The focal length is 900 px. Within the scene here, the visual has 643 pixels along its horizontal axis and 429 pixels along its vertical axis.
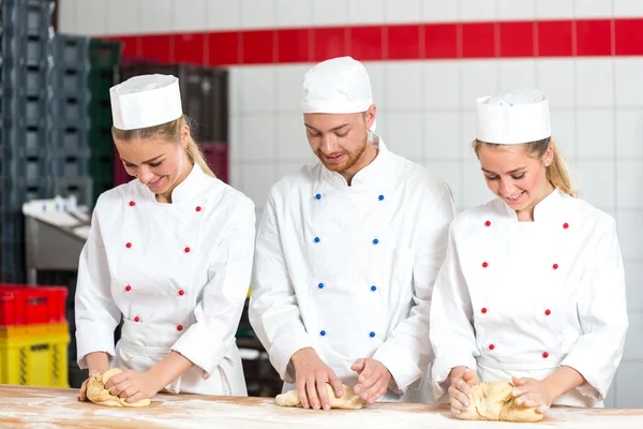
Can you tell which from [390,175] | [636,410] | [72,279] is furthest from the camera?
[72,279]

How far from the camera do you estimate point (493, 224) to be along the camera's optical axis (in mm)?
2195

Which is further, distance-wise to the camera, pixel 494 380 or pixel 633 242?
pixel 633 242

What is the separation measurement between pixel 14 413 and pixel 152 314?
0.42m

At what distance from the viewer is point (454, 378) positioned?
2.04 meters

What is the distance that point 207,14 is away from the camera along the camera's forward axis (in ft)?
17.1

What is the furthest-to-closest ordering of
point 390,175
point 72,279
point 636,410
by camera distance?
1. point 72,279
2. point 390,175
3. point 636,410

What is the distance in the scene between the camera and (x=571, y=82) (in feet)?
15.9

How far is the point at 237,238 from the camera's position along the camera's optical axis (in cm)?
228

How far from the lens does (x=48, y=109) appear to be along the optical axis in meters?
4.63

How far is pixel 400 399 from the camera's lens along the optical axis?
2.36 m

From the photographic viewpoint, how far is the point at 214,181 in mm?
2379

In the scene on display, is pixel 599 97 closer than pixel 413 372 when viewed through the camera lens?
No

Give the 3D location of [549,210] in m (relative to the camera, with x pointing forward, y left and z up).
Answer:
(2.15, -0.54, 0.01)

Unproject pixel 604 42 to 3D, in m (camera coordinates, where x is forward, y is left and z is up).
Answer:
(4.83, -1.52, 0.92)

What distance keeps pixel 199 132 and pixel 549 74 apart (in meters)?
1.92

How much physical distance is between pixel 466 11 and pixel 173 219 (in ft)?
10.1

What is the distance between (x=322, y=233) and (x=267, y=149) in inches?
111

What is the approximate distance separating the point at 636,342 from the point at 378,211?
2.95 m

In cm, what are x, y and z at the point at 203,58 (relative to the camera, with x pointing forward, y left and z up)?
(523, 69, 90)

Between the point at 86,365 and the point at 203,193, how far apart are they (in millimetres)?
540

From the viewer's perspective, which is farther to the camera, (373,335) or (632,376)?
(632,376)

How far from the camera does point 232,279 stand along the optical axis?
7.35ft
